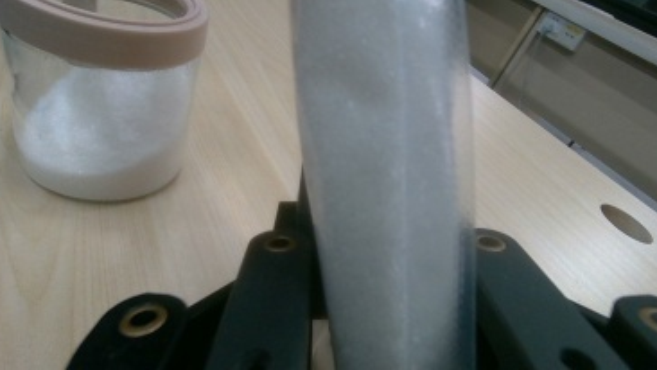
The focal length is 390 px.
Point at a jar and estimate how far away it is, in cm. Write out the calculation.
Location: (99, 74)
Endpoints: (15, 83), (201, 53)
Span in the image = sqrt((201 - 15)^2 + (83 - 53)^2) = 188 px
Actual span ≈ 7.6 cm
Distance = focal length * actual span / span in the image = 390 * 7.6 / 188 = 15.8 cm
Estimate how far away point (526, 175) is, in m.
0.38
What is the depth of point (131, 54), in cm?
14.8
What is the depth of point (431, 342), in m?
0.06
